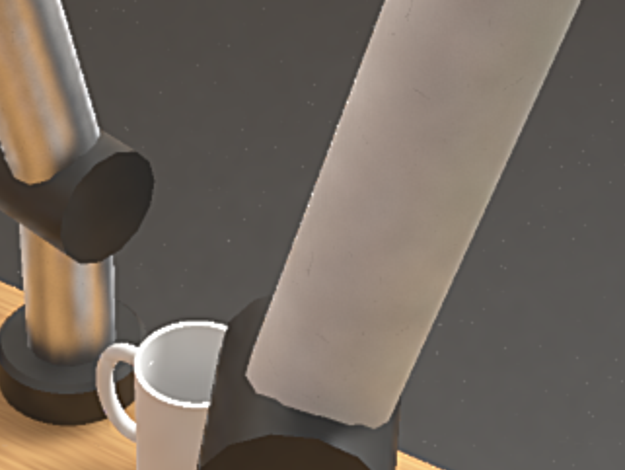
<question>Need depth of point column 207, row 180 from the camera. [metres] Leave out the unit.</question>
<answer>2.47</answer>
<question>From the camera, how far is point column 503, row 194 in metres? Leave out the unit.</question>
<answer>2.47</answer>
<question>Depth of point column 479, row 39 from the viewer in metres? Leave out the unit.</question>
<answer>0.63</answer>
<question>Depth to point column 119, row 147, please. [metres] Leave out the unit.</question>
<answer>0.99</answer>
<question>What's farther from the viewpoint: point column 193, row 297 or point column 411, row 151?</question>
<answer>point column 193, row 297</answer>
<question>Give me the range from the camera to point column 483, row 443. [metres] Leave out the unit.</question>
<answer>2.08</answer>
